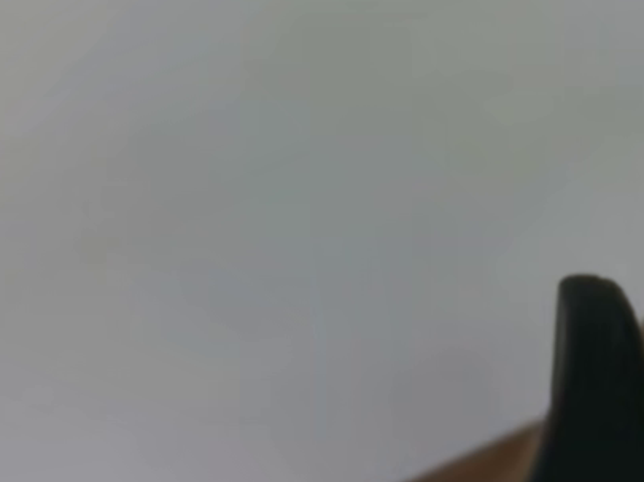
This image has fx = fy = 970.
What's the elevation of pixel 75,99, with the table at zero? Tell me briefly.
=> Its height is 0.0cm.
